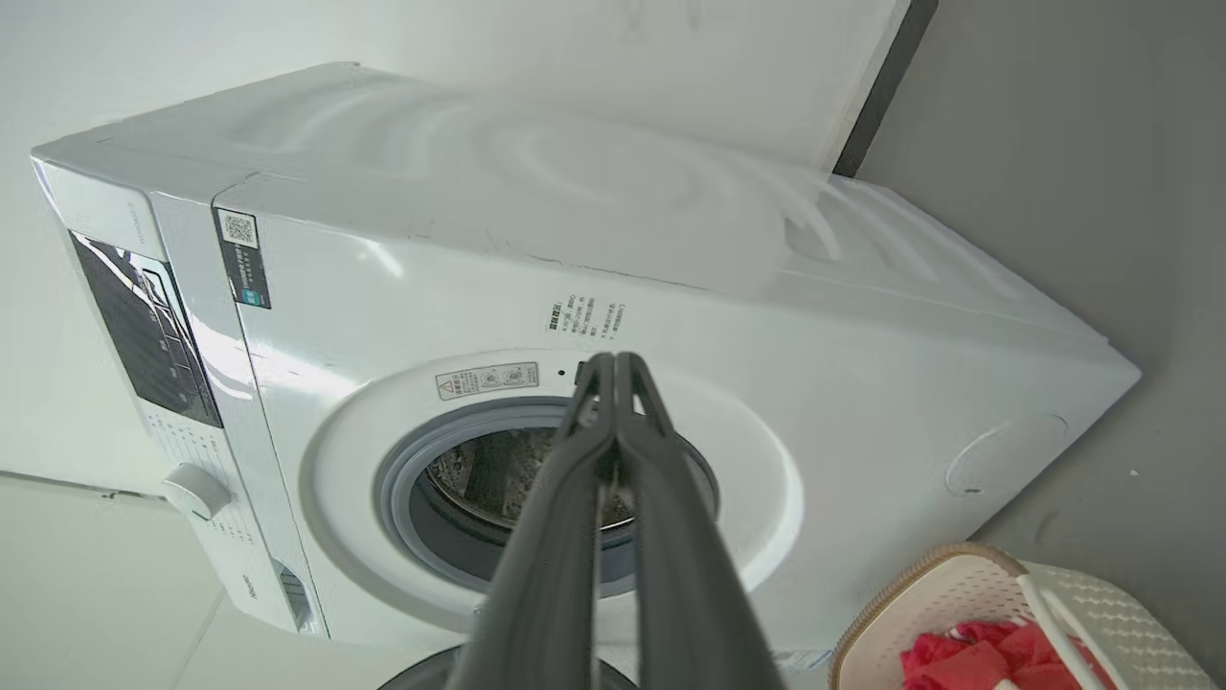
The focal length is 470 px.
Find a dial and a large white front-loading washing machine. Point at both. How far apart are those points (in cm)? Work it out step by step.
Dial: at (196, 490), depth ≈ 41.0 cm
Large white front-loading washing machine: at (574, 239), depth ≈ 32.8 cm
Gap in the image plane ≈ 40.3 cm
Depth gap = 41.0 − 32.8 = 8.2 cm
Total distance = √(gap in the image plane² + depth gap²) = √(40.3² + 8.2²) = 41.1 cm
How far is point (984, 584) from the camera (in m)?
0.427
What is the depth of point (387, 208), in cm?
30.2
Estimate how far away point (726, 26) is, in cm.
73.1
